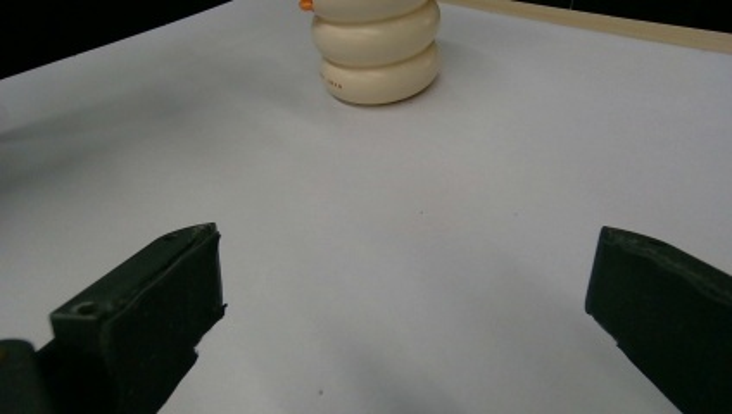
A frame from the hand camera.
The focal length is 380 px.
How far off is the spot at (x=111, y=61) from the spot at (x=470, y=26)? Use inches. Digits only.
17.5

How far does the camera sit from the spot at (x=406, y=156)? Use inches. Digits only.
10.1

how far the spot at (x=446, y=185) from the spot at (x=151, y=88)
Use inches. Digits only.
13.6

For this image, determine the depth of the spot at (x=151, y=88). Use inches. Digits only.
15.7

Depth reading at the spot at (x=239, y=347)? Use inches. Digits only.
6.9

